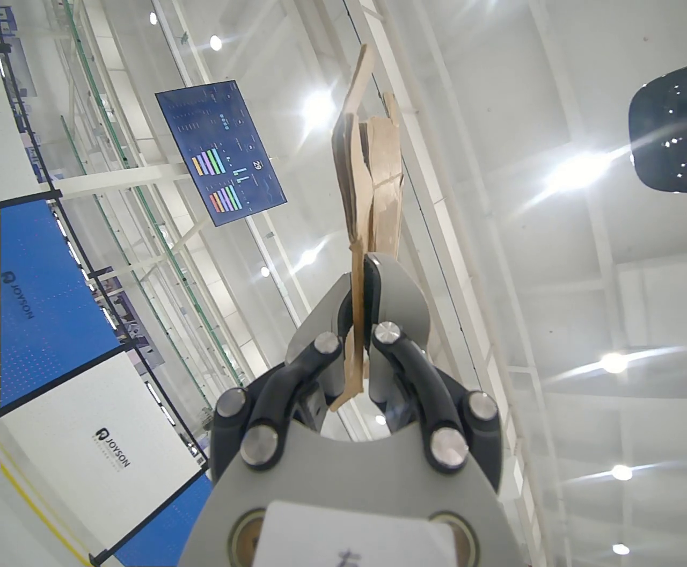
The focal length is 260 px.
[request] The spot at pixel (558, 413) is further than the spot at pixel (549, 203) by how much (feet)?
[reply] Approx. 4.3 ft
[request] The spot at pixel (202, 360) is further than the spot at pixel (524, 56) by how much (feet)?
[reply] Approx. 15.5 ft
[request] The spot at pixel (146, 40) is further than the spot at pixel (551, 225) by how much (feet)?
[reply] Approx. 2.5 ft
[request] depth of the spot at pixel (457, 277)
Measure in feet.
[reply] Approx. 14.6 ft
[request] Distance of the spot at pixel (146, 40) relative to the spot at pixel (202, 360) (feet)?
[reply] Approx. 26.3 ft
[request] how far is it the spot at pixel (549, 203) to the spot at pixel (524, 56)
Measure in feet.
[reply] Approx. 6.4 ft
